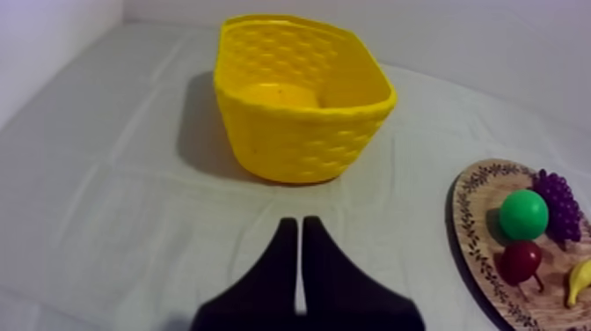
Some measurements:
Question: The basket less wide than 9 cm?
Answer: no

